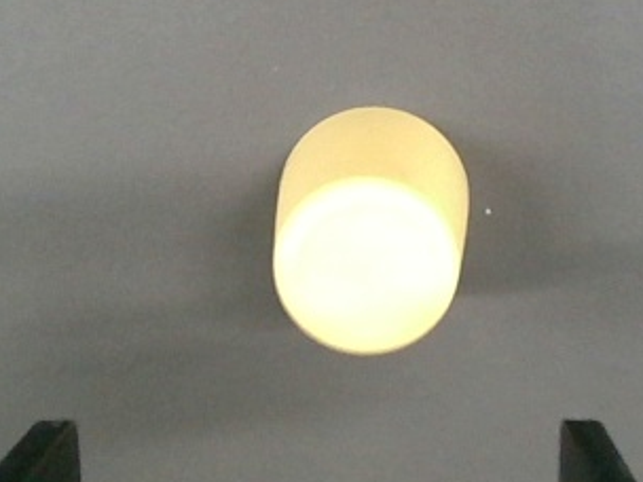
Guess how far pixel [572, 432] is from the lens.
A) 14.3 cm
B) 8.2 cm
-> A)
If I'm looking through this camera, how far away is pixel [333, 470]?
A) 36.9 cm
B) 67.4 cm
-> A)
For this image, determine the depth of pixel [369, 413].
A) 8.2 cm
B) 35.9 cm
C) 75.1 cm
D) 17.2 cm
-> B)
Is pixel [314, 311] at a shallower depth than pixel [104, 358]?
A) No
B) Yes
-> B)
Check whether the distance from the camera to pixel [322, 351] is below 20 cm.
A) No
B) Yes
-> A)
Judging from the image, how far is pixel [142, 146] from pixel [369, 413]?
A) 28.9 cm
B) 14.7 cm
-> B)
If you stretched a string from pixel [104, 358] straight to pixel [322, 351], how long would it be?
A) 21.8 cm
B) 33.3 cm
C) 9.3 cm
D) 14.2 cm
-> C)
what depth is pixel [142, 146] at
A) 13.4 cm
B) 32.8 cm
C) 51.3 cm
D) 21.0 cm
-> B)
